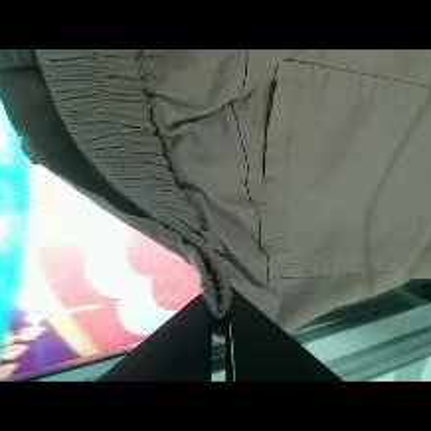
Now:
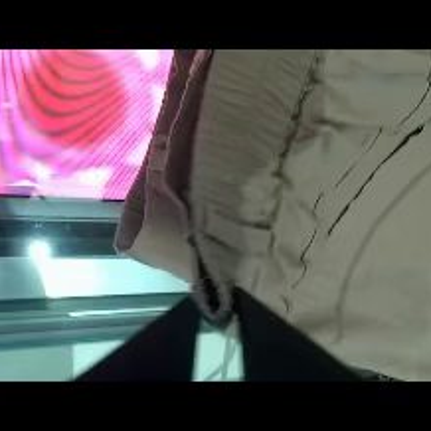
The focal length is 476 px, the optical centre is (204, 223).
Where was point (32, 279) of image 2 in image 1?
out of view
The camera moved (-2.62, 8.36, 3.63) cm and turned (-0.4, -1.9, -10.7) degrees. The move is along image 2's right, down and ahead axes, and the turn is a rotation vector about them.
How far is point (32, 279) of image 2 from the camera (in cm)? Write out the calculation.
In image 1: out of view, so can't triangulate
Estimated depth: about 25.6 cm
